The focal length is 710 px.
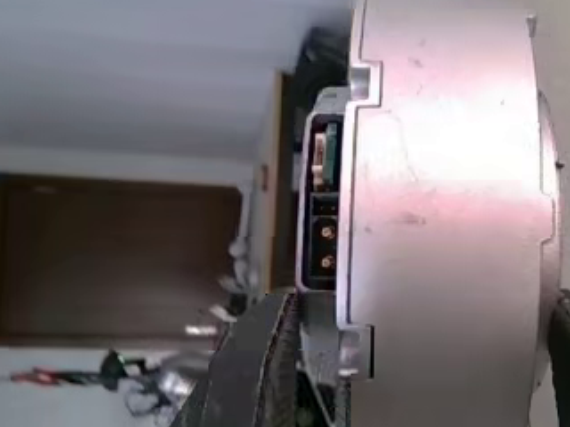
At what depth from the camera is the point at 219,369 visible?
8.1cm

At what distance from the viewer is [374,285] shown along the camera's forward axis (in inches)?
3.43

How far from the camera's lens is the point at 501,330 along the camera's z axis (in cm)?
8.6

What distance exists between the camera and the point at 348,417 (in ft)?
0.312

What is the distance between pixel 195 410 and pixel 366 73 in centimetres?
5.0

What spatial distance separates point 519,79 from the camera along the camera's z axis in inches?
3.74

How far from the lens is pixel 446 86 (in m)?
0.095

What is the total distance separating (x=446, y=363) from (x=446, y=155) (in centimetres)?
2.7

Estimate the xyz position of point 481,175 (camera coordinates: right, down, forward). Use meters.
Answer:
(0.026, -0.005, 0.089)

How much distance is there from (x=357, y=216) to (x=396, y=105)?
0.017 meters

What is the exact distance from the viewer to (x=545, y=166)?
9.0 centimetres

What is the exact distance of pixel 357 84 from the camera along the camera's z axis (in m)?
0.097

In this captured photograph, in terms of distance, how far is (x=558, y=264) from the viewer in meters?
0.087

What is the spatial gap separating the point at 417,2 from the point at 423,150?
0.095ft

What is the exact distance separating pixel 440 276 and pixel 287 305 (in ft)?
0.072

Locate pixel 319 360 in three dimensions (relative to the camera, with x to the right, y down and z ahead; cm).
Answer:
(0.5, 2.2, 10.4)

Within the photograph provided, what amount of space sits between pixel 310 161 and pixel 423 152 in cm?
2.1

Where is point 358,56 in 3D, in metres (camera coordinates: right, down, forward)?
(0.011, -0.022, 0.099)
